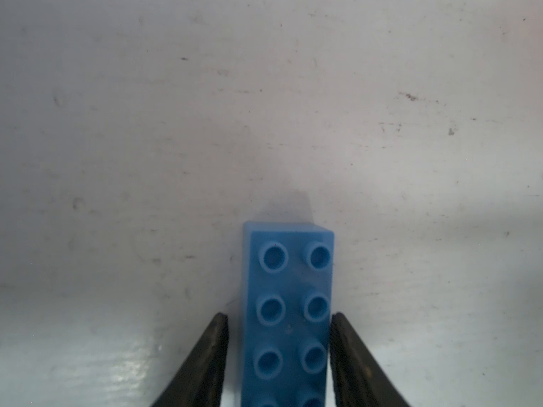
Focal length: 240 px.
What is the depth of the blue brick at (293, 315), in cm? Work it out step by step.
Real size: about 3.1 cm
Edge pixels: (241, 314), (329, 317)
Apparent size = sqrt((329 - 241)^2 + (317 - 314)^2) = 88 px
Depth = focal length * real size / apparent size = 240 * 3.1 / 88 = 8.5 cm
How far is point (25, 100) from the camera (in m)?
0.080
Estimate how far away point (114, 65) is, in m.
0.087
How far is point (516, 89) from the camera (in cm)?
13.3
